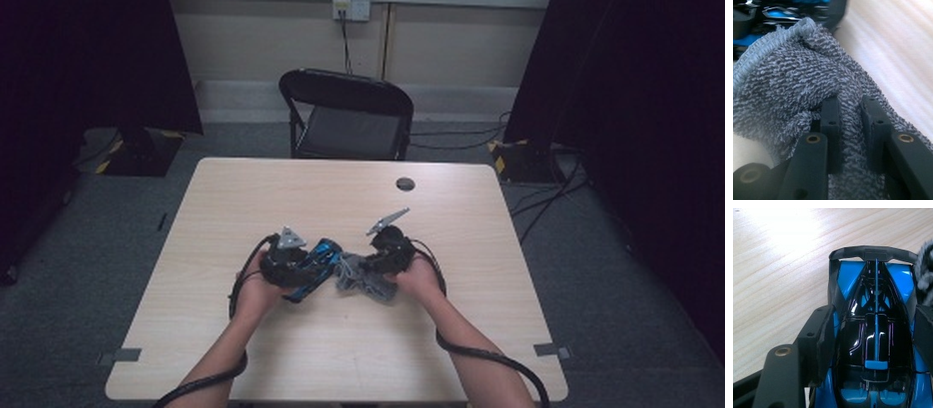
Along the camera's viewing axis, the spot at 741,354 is 5.3 in out.
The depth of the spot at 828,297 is 4.4 in.
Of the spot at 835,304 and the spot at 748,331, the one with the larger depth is the spot at 748,331.
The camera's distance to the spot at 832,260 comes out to 4.7 in.
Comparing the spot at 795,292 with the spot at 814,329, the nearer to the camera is the spot at 814,329.
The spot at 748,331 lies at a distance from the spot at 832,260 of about 3.2 in.
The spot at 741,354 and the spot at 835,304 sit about 3.2 in from each other.
